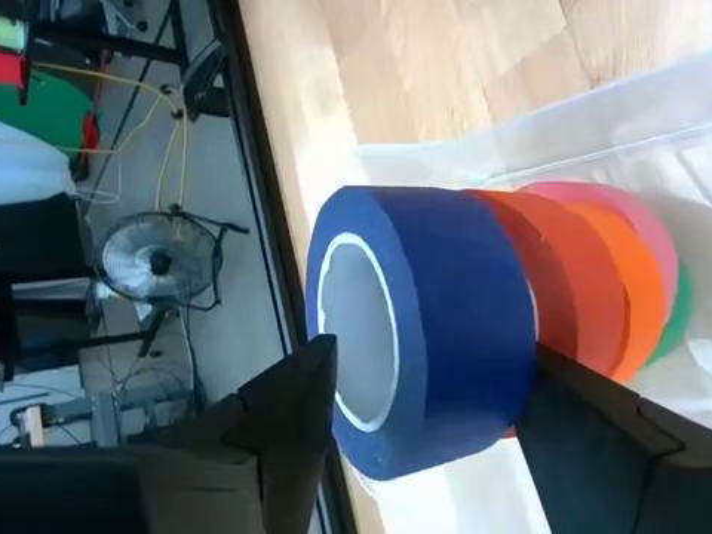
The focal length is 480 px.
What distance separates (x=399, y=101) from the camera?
0.904 feet

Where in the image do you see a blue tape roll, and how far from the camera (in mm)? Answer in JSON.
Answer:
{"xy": [414, 341], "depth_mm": 82}

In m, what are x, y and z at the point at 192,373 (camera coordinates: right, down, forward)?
(-0.978, 0.636, 2.902)

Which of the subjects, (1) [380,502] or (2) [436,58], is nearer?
(2) [436,58]

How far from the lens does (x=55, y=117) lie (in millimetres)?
3829

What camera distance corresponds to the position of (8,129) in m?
3.835

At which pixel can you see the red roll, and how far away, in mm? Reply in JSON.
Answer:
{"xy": [582, 279], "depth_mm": 107}

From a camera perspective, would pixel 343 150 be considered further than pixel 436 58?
Yes

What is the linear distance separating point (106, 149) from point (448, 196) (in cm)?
445.8

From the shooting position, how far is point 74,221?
417.5cm

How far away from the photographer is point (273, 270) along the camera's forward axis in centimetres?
36.7

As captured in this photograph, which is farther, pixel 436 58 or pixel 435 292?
pixel 436 58

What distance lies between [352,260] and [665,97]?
0.144 metres

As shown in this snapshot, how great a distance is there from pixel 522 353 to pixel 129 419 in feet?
9.811

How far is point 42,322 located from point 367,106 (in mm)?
3802

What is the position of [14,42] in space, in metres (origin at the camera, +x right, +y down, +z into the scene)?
(-1.310, -0.862, 1.887)

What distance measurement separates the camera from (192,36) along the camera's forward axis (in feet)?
8.547

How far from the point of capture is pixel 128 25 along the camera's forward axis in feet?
10.354

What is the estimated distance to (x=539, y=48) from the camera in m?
0.207
